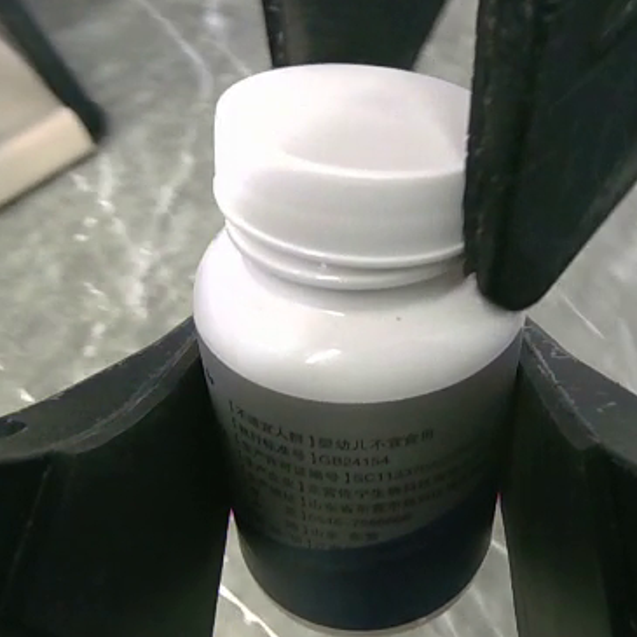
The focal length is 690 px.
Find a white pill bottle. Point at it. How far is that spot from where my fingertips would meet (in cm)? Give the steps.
Where the fingertips would meet: at (375, 312), depth ≈ 14.9 cm
White pill bottle: at (360, 362), depth ≈ 8.4 cm
Ahead = object depth - fingertip depth = 8.4 - 14.9 = -6.5 cm
Right of the fingertips ≈ 0.1 cm
Down from the fingertips ≈ -0.2 cm
Total distance = √(ahead² + right² + down²) = √((-6.5)² + 0.1² + (-0.2)²) = 6.5 cm
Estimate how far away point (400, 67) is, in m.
0.113
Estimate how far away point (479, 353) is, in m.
0.090
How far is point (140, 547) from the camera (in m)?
0.083
